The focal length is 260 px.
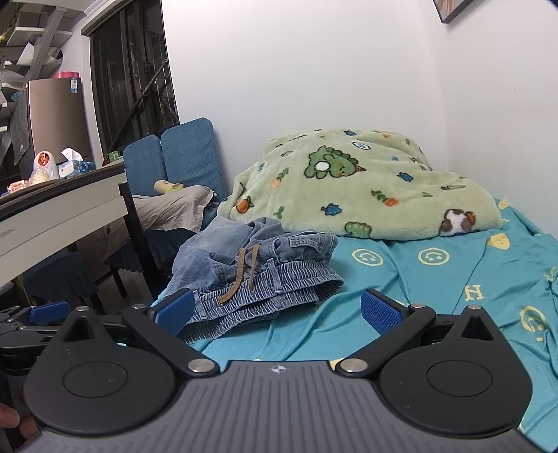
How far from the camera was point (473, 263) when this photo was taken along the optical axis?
0.409 m

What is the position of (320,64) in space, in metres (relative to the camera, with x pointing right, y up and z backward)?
(0.203, 0.815, -1.110)

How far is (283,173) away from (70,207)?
2.271 ft

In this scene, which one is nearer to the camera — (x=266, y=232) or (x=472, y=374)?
(x=472, y=374)

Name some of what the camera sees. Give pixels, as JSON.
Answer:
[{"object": "fridge", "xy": [56, 118]}]

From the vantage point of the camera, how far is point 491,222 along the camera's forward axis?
1.596 ft

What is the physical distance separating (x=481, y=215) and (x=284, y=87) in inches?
42.49

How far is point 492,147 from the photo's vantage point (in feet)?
2.232

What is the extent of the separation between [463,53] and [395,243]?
33.37 inches

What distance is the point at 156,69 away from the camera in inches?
54.16

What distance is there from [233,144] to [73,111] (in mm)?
1409

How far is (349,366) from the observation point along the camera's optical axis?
0.056 metres

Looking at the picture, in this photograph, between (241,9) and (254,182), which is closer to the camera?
(254,182)

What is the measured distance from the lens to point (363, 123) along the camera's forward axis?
3.831 ft

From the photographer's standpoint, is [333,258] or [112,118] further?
[112,118]

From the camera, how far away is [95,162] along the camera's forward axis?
1630 mm

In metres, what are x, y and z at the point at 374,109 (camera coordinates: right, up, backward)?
(0.467, 0.583, -1.134)

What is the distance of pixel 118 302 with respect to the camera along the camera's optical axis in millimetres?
1284
